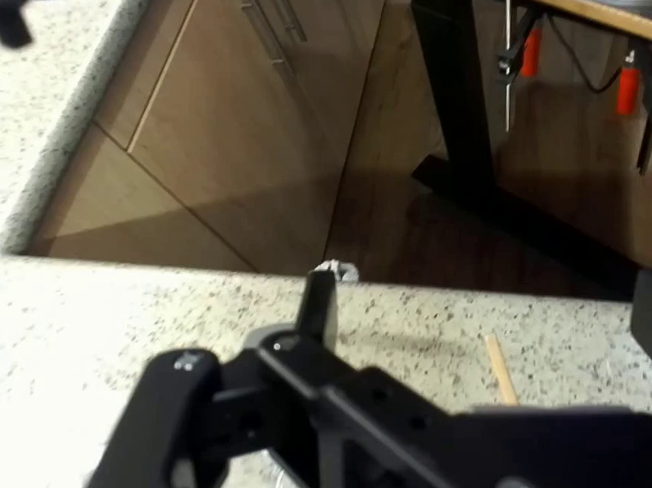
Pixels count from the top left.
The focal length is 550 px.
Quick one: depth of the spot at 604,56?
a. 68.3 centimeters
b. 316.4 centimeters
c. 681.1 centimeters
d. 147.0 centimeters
d
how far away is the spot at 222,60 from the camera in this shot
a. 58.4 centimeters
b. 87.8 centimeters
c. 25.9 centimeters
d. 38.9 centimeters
b
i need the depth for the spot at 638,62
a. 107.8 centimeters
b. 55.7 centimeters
b
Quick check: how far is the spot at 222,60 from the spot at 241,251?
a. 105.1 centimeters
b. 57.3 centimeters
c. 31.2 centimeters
c
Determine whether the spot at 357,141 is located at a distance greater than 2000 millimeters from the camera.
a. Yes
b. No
b
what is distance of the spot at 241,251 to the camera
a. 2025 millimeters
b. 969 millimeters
b
